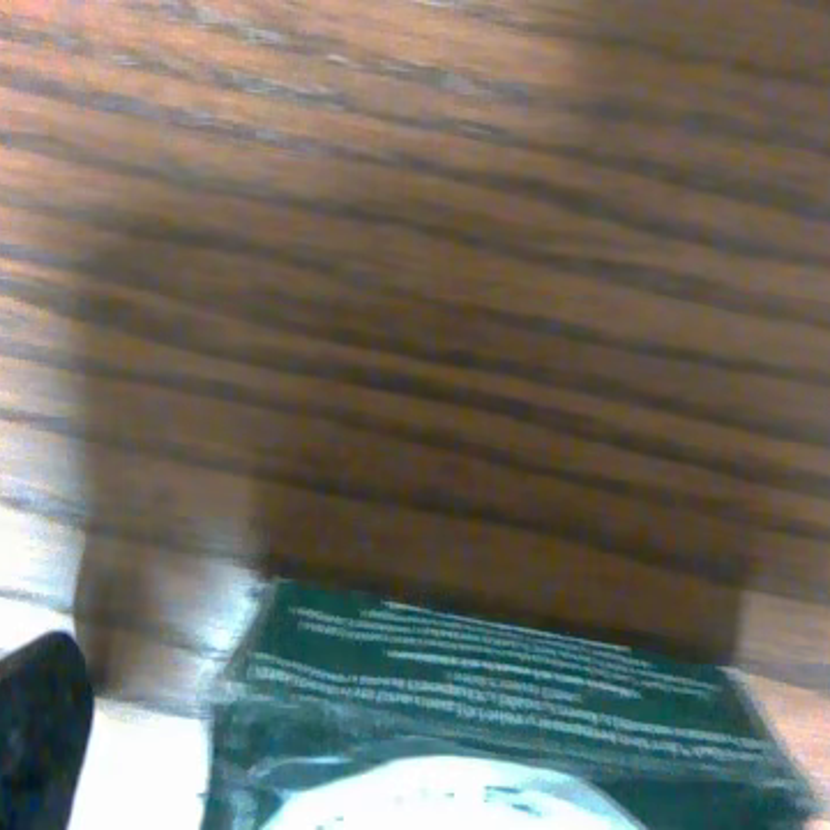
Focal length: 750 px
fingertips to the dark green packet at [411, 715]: 2.0 cm
